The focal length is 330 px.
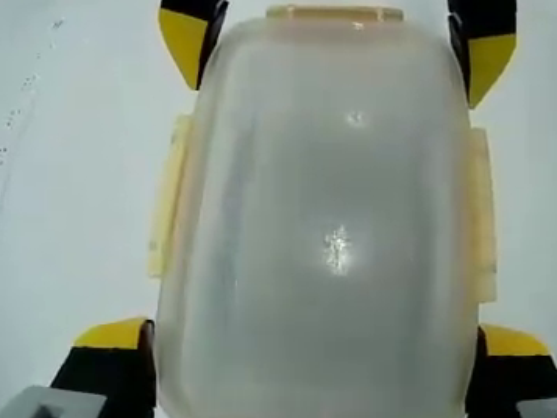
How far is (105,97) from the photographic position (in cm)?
22.9

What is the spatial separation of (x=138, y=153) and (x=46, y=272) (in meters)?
0.12

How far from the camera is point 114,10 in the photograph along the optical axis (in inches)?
10.35

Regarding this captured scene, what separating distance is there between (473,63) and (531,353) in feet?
0.32

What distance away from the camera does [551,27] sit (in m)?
0.18

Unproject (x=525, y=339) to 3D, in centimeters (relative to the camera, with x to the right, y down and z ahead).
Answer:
(7.3, 4.3, 7.5)

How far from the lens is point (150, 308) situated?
7.14 inches

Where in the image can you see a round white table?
(24, 194)

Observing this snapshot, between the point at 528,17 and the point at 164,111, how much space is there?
0.31 m

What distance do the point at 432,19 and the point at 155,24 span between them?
0.23 m

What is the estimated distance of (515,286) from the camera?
0.482 feet

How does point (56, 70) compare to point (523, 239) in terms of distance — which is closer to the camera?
point (523, 239)

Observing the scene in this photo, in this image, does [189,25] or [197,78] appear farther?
[197,78]

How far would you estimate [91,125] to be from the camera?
22.5 cm

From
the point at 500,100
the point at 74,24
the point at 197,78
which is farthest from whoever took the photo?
the point at 74,24

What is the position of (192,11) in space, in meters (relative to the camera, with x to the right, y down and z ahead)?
(-0.031, -0.065, 0.094)

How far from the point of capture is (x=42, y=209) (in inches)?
8.48

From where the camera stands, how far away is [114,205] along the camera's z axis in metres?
0.20
